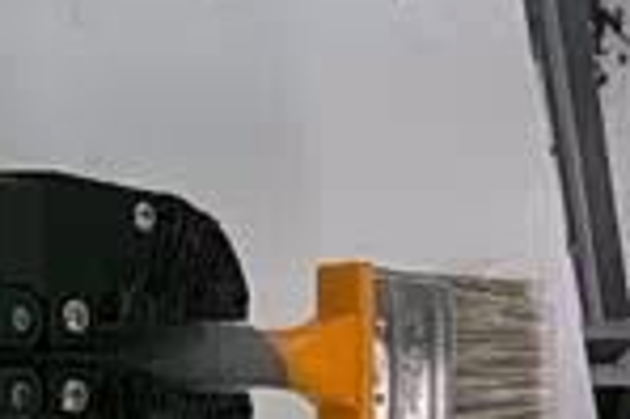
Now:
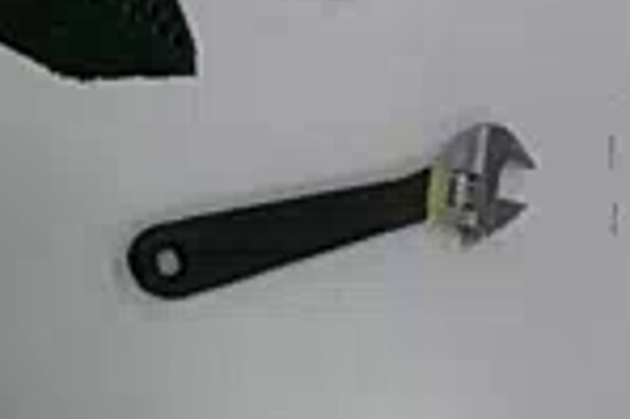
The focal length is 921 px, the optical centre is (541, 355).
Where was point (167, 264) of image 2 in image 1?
out of view
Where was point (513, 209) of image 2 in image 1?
out of view
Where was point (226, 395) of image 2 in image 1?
out of view
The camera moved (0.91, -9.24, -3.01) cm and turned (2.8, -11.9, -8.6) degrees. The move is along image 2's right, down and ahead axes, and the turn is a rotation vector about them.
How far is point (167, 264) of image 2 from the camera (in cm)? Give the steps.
Same point in image 1: out of view, so can't triangulate
Depth ≈ 30.9 cm
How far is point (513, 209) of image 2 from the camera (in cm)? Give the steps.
Same point in image 1: out of view, so can't triangulate
Depth ≈ 42.4 cm
